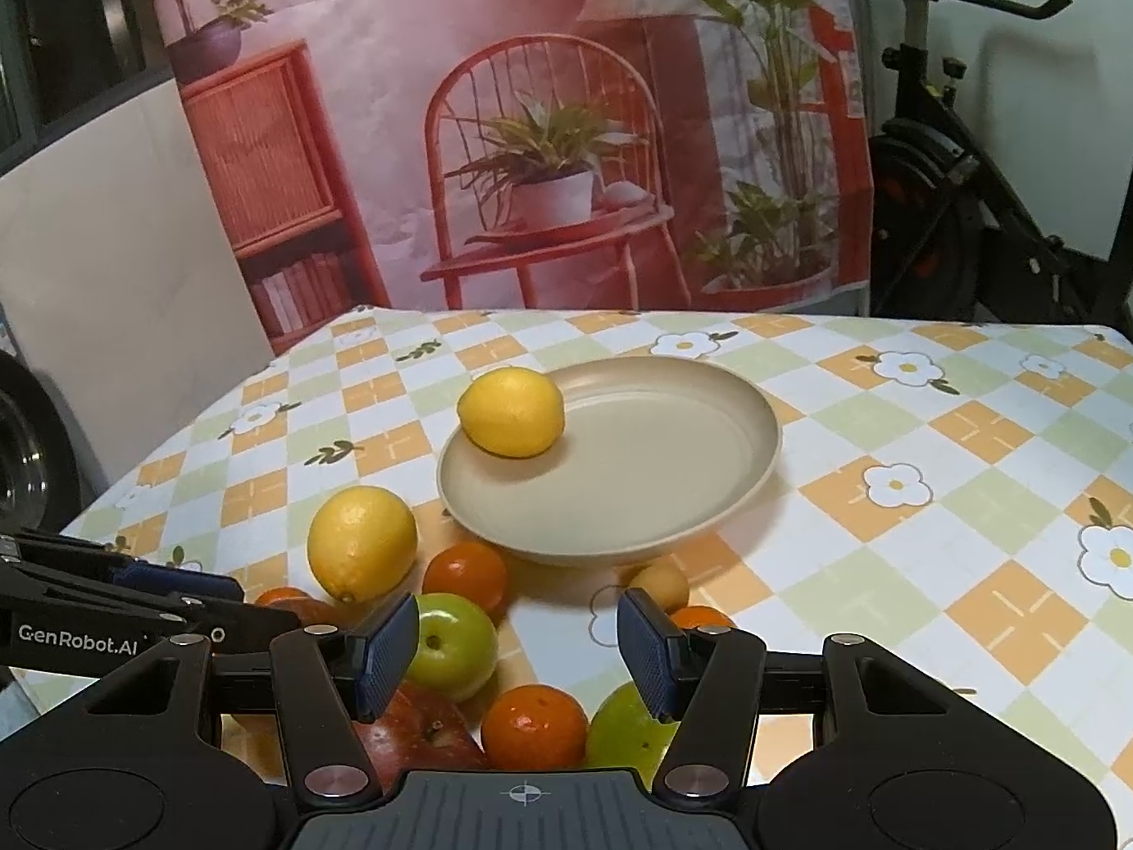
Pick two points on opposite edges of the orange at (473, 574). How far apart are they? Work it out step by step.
Real span ≈ 3.7 cm
Endpoints: (432, 560), (507, 587)
Apparent span = √((507 − 432)² + (587 − 560)²) = 80 px
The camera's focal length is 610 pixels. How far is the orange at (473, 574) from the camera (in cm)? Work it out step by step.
Distance = focal length × real span / apparent span = 610 × 3.7 / 80 = 28.2 cm
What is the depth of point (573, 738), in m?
0.194
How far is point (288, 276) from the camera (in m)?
0.902
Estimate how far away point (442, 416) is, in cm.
46.5
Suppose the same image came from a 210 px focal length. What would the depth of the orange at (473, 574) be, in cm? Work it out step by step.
Distance = focal length × real span / apparent span = 210 × 3.7 / 80 = 9.7 cm
